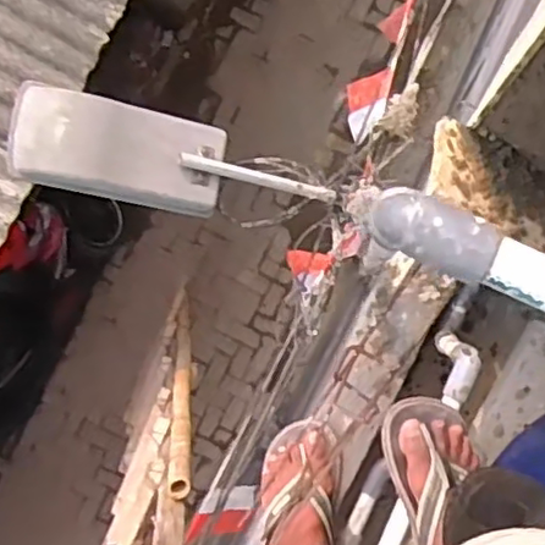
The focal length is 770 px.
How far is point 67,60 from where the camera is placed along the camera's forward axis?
200.2 cm

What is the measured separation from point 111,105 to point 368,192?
0.423 meters

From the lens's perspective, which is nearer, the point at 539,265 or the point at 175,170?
the point at 539,265

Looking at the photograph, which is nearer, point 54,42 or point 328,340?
point 328,340

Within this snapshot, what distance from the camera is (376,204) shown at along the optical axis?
399 millimetres

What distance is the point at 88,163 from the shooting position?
111.4 centimetres

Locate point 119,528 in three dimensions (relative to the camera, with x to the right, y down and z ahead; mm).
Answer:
(-409, 685, 2069)

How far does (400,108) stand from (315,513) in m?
0.649

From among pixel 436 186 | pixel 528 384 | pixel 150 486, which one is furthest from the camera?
pixel 150 486

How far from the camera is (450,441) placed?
92.9cm

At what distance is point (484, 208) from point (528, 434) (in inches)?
19.32

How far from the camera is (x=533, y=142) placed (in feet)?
2.846

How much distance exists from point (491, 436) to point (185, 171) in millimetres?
651

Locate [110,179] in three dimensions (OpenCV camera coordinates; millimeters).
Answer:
(-234, -135, 1127)

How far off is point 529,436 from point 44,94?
2.965ft

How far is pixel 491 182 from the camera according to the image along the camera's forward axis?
0.928 metres

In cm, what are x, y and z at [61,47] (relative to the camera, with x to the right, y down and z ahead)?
(-53.5, -57.4, 199.0)

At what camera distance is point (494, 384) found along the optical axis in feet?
4.244

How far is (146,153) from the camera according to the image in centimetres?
112.6

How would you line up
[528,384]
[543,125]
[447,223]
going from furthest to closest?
[528,384] → [543,125] → [447,223]

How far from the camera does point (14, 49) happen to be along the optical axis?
1.966m

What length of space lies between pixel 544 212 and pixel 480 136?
0.126 metres
